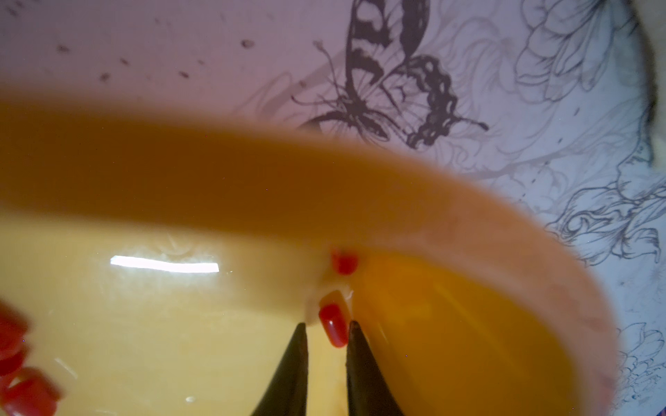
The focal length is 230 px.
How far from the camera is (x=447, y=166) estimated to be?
0.09 m

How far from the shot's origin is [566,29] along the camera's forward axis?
79 mm

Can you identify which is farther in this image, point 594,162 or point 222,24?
point 594,162

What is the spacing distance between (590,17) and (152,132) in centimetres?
14.6

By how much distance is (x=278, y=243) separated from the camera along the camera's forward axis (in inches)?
3.49

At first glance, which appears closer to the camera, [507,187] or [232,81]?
[232,81]

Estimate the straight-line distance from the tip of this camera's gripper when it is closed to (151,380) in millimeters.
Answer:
76

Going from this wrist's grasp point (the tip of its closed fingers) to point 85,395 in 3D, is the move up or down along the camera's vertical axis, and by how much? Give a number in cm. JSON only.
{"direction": "down", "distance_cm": 2.2}

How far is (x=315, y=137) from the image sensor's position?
0.256 ft

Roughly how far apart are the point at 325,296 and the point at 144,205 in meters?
0.07

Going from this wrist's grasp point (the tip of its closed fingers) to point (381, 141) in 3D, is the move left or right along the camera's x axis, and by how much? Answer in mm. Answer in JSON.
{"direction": "right", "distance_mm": 19}

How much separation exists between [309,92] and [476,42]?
56 mm

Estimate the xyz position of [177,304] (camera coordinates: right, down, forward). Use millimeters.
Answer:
(-56, 35, 88)

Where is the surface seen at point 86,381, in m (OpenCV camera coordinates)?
(-0.095, 0.066, 0.092)

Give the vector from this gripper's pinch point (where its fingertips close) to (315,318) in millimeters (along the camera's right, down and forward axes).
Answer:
(-6, -3, 10)

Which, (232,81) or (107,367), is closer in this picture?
(232,81)

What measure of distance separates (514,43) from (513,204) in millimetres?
60

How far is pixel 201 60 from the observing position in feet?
0.21

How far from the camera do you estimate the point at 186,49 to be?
2.48 inches

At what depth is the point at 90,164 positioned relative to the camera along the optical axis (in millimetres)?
67

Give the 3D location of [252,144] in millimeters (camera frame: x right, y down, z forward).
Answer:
(-24, -18, 75)

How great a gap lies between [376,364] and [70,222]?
101 millimetres

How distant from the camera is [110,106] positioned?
2.53 inches

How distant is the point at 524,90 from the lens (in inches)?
3.35
